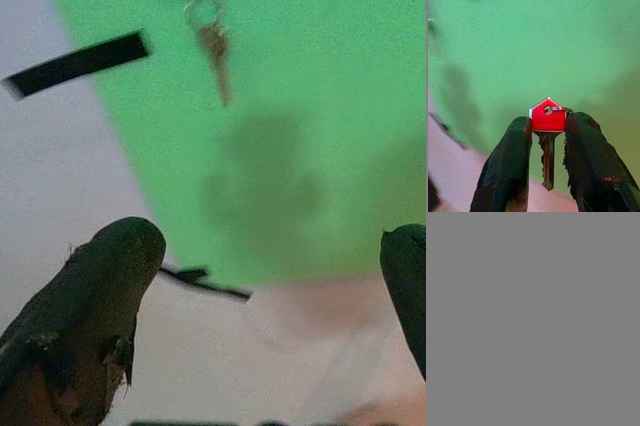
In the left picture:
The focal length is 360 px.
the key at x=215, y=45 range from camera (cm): 21.8
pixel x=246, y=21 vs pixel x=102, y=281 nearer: pixel x=102, y=281
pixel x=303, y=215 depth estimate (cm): 29.1
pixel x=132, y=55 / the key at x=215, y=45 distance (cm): 5.4
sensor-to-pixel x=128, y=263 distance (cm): 8.3
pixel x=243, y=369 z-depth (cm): 45.9
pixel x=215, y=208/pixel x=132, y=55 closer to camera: pixel x=132, y=55
